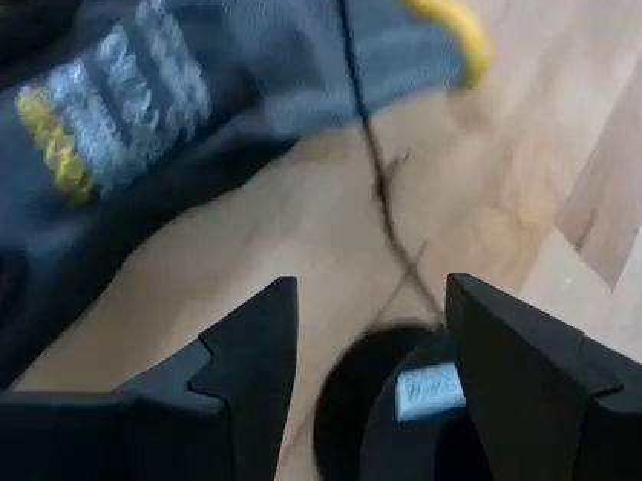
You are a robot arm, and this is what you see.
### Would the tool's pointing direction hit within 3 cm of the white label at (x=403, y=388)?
No

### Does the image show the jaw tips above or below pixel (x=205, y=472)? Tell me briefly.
The jaw tips appear above pixel (x=205, y=472) in the image.

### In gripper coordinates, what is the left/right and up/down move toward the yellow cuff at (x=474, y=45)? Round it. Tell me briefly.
It's 3 cm right and 5 cm up.

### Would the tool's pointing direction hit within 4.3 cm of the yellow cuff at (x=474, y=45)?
No

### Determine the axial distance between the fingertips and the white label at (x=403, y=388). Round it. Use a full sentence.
Along the tool axis, the white label at (x=403, y=388) sits beyond the tool tip by 4 cm.

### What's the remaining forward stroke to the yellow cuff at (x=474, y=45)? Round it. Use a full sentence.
The fingertips would draw even with the yellow cuff at (x=474, y=45) after a forward move of 3 cm.

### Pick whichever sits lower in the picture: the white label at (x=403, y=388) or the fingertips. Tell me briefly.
The white label at (x=403, y=388) is lower in the picture.

